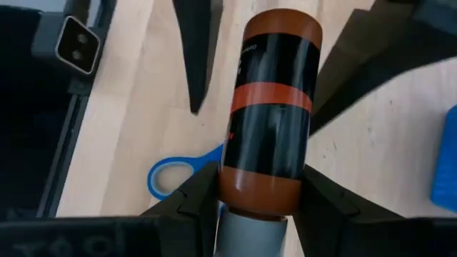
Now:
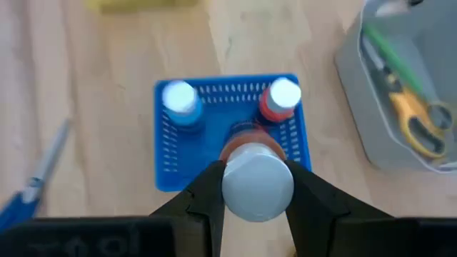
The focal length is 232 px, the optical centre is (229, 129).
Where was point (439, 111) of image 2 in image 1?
out of view
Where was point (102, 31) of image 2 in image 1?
out of view
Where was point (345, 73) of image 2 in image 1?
out of view
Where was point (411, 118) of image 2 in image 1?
out of view
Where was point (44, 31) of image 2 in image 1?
out of view
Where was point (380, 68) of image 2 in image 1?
out of view
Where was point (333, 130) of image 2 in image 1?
out of view
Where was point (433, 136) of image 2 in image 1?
out of view
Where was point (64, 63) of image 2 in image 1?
out of view
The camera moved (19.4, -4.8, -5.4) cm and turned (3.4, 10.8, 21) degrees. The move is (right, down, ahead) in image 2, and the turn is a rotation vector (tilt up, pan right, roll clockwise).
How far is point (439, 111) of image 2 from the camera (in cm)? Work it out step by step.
In image 1: out of view, so can't triangulate
Estimated depth ≈ 29.0 cm
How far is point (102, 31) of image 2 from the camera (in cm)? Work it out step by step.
In image 1: out of view, so can't triangulate
Estimated depth ≈ 32.6 cm
